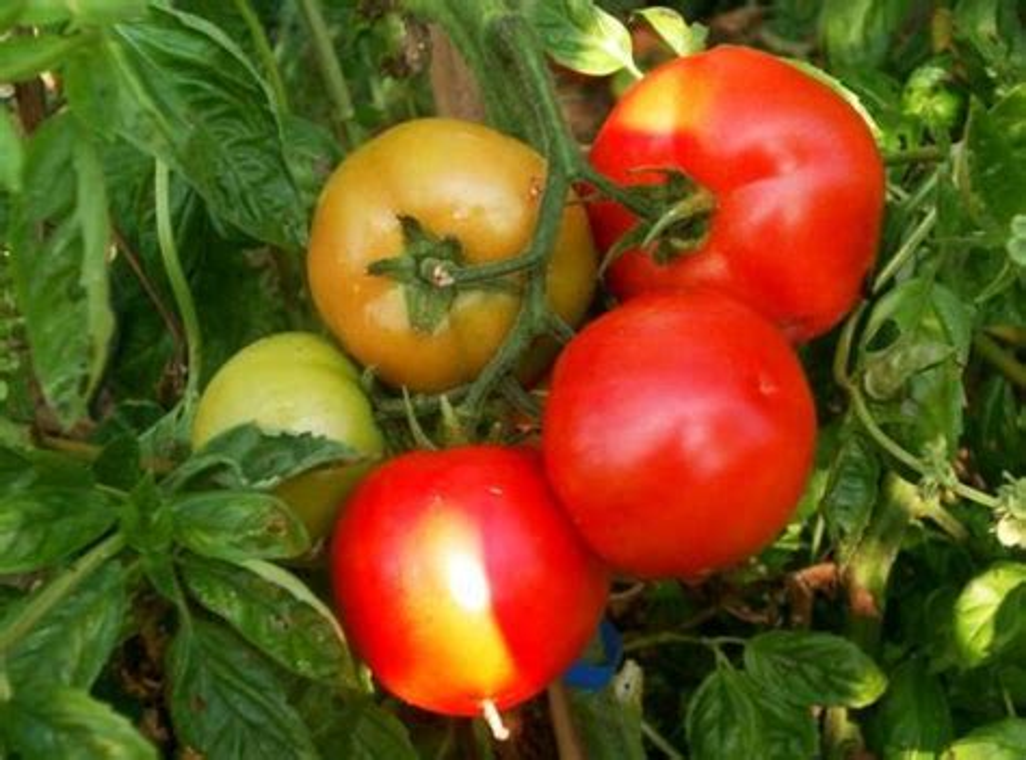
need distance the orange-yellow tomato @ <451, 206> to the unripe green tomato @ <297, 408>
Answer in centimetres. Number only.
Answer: 6.1
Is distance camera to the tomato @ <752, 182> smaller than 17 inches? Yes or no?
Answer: no
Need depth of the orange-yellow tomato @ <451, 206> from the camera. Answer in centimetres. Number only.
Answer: 72.8
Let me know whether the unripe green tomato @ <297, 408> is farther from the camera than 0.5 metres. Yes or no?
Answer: yes
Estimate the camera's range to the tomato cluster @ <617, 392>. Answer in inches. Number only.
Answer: 27.3
